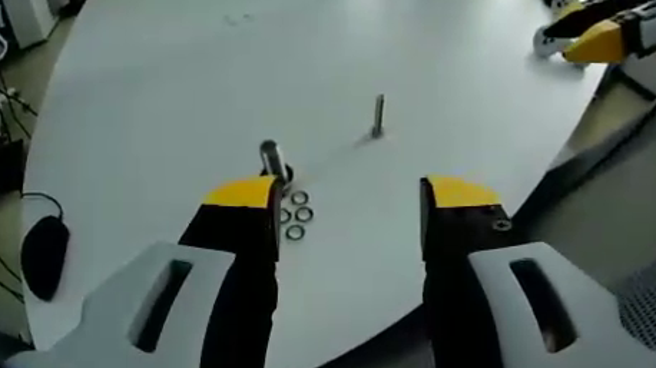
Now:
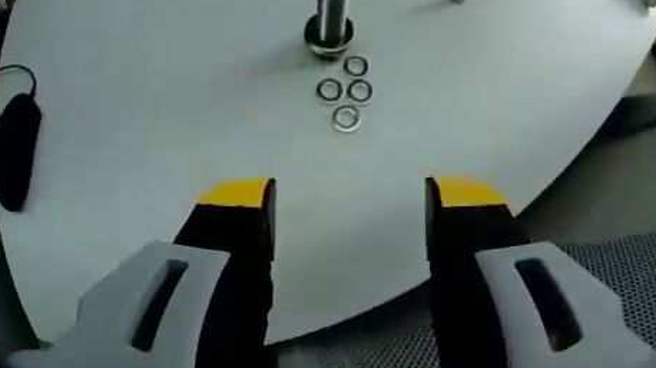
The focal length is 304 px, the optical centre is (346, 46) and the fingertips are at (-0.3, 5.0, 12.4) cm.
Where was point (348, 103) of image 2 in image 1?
[296, 224]
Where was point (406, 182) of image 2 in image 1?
[345, 274]
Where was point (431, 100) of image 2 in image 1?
[360, 214]
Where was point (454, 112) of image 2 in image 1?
[380, 220]
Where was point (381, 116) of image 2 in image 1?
[321, 230]
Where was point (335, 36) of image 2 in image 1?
[281, 179]
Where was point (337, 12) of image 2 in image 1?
[276, 164]
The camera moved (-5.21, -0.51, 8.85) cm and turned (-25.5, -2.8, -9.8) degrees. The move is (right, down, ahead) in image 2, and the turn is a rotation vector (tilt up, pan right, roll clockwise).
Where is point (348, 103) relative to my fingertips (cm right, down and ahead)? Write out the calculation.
Match in image 1: (296, 224)
Lens distortion: too large to triangulate
Estimated depth ≈ 20.9 cm
Right of the camera = (x - centre x) × depth / focal length = (348 - 346) × 20.9 / 304 = 0.1 cm
Down from the camera = (y - centre y) × depth / focal length = (103 - 46) × 20.9 / 304 = 3.9 cm
From the fingertips = (right, down, depth) - fingertips = (0.1, 3.9, 20.9) - (-0.3, 5.0, 12.4) = (0.4, -1.1, 8.5) cm
Would the fingertips close on that exact spot? no
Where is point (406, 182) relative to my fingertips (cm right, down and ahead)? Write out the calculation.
Match in image 1: (345, 274)
Lens distortion: too large to triangulate
Estimated depth ≈ 18.2 cm
Right of the camera ≈ 3.9 cm
Down from the camera ≈ 8.9 cm
From the fingertips = (right, down, depth) - fingertips = (3.9, 8.9, 18.2) - (-0.3, 5.0, 12.4) = (4.2, 3.9, 5.8) cm
Would the fingertips close on that exact spot? no
